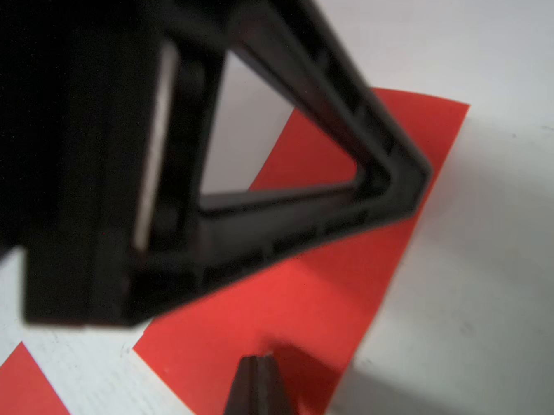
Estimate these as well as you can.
Say whether the spot at 484,85 sits closer to the lens than the spot at 383,347 does. Yes or no?
No

When you look at this picture and think about how far things are from the camera, which would you say is nearer, the spot at 433,75 or the spot at 501,188? Tell me briefly.
Going with the spot at 501,188.

Next, the distance between the spot at 484,85 and the spot at 383,347. Use inches. Answer in a sentence.
That's roughly 4.9 inches.

The spot at 213,386 is how far from the camera? Use inches. Tell me briefly.
Roughly 3.9 inches from the viewpoint.

The spot at 470,161 closer than 2 inches to the lens? Yes or no?
No

Depth estimate for the spot at 333,399, please. Use inches. Answer in a sentence.
It's 3.6 inches away.

